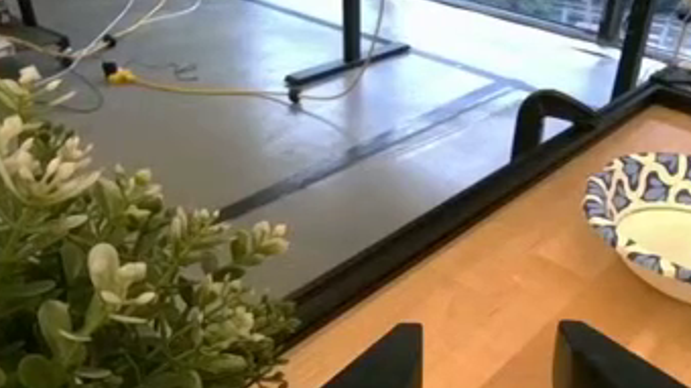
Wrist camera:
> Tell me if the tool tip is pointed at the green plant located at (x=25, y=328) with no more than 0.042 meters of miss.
Nope
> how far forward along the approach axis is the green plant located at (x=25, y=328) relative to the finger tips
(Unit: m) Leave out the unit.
0.016
